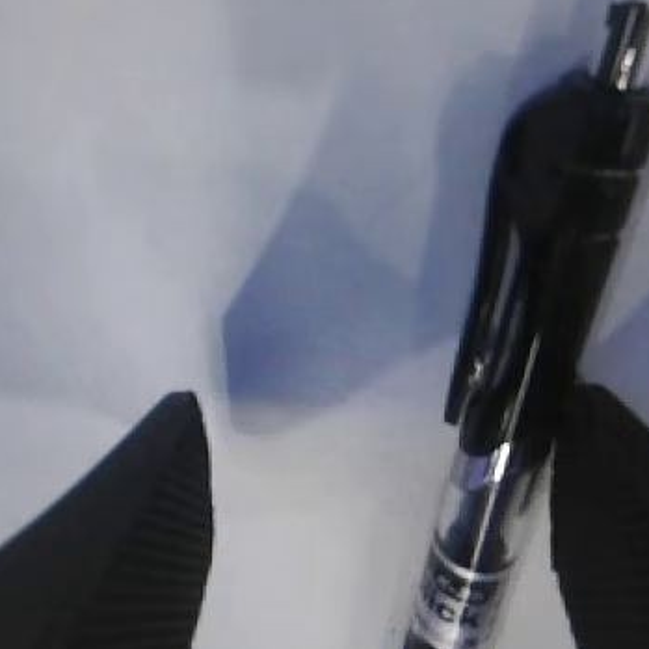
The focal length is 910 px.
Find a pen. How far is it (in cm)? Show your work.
Location: (547, 313)
Edge pixels: (462, 334), (575, 371)
Size in pixels = √((575 - 462)² + (371 - 334)²) = 119 px
Physical size ≈ 1.4 cm
Distance = focal length · physical size / size in pixels = 910 · 1.4 / 119 = 10.7 cm
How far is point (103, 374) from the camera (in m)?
0.132
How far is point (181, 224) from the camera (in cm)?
12.0
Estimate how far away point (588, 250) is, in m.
0.102
